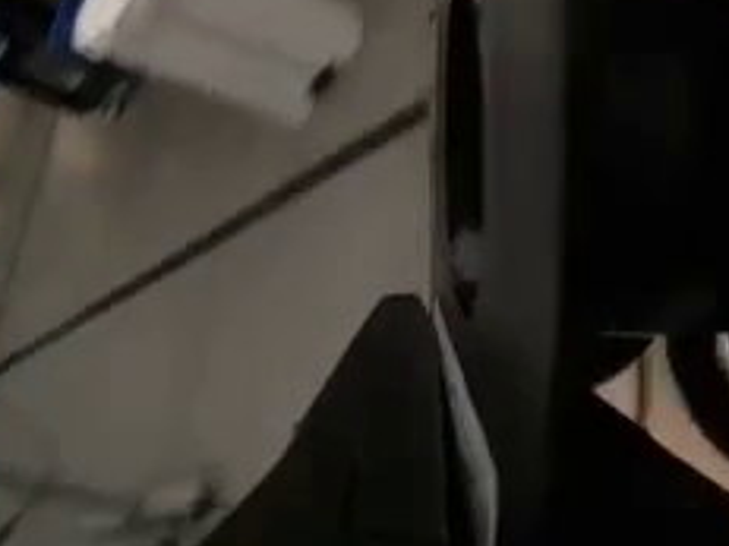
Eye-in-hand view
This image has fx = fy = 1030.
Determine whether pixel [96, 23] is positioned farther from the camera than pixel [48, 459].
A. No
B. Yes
A

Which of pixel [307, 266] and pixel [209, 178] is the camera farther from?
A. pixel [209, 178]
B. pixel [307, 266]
A

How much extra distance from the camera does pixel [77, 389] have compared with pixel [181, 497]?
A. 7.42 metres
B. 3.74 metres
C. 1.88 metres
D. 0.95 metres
D

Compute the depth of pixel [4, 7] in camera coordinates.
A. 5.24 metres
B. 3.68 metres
B

